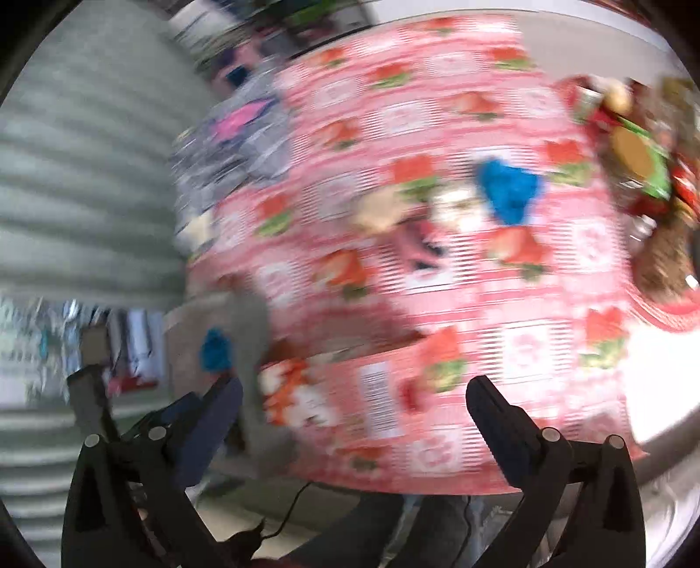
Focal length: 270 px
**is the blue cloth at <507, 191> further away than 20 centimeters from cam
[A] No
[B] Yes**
[B] Yes

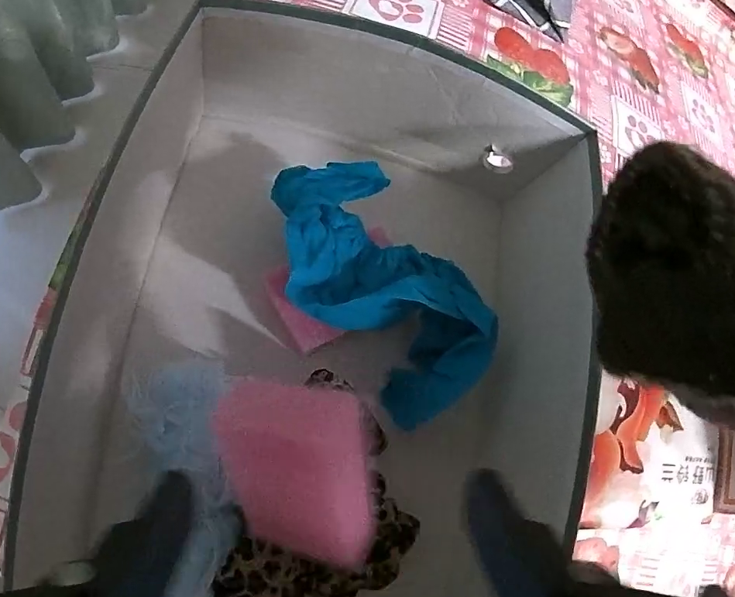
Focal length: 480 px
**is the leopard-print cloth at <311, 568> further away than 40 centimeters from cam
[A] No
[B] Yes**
[A] No

